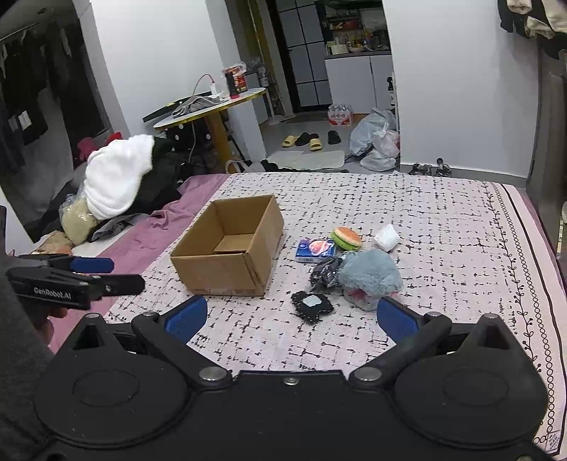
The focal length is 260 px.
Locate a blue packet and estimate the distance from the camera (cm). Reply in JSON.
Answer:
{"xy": [315, 250], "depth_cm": 49.1}

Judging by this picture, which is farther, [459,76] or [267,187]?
[459,76]

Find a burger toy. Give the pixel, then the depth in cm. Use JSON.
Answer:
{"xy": [345, 238], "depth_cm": 48.3}

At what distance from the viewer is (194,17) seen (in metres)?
1.314

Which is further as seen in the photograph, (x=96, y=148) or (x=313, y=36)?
(x=313, y=36)

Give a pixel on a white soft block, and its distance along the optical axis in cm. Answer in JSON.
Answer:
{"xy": [386, 238], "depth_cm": 46.7}

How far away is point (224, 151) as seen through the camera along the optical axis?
1.259m

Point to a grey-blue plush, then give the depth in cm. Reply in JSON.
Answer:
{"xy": [370, 278], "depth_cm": 35.1}

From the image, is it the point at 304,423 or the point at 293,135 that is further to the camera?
the point at 293,135

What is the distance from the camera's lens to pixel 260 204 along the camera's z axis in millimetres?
561

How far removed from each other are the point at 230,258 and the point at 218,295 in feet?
0.387

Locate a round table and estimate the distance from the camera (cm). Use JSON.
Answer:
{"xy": [214, 110], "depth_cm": 90.3}

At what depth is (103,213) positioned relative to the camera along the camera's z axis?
2.522 ft

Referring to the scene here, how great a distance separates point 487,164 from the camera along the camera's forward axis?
49.61 inches

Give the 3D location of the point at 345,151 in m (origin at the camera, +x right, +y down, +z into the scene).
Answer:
(0.432, -0.660, 1.998)

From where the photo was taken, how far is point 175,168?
0.940 metres

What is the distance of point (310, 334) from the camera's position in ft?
1.190

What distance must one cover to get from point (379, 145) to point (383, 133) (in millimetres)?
81

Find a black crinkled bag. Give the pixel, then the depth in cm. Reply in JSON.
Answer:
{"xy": [325, 271], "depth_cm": 42.1}

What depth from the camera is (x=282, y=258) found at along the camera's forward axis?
51.5 cm

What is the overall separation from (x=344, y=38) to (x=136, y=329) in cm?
323.4

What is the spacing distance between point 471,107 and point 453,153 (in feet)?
1.058

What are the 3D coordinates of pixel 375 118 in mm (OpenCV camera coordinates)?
(587, -811, 1656)
